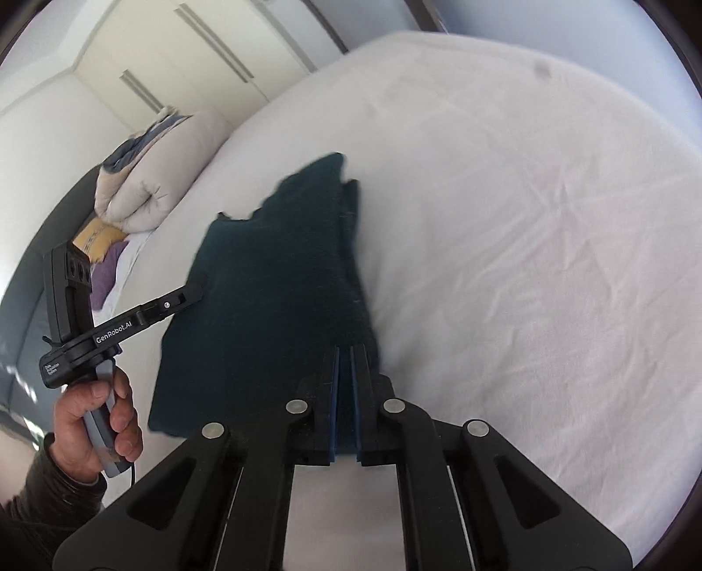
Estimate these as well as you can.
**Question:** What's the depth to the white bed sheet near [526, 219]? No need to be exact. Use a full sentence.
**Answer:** The white bed sheet near [526, 219] appears at a camera distance of 4 in.

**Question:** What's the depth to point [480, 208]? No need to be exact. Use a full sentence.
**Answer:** Point [480, 208] appears at a camera distance of 5 in.

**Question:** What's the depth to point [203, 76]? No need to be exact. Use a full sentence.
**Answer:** Point [203, 76] appears at a camera distance of 59 in.

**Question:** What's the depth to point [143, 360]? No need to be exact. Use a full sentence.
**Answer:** Point [143, 360] appears at a camera distance of 11 in.

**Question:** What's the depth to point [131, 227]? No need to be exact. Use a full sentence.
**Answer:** Point [131, 227] appears at a camera distance of 36 in.

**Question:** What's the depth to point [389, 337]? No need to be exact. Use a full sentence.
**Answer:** Point [389, 337] appears at a camera distance of 5 in.

